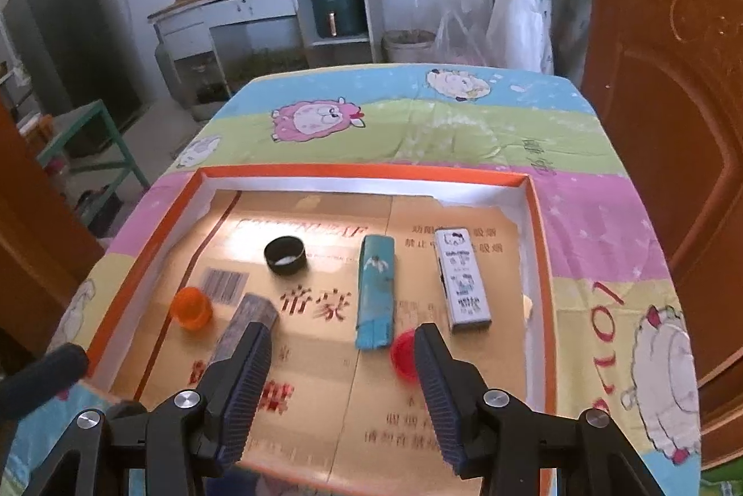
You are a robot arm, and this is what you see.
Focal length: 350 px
When the teal lighter and the orange cap at (192,308) are slid together sideways, which edge of the teal lighter makes contact, left or right?
Answer: left
If the orange cap at (192,308) and the teal lighter were swept rightward together in the camera's view, which of the teal lighter or the orange cap at (192,308) would be at the back, liable to be bumped from behind?
Answer: the orange cap
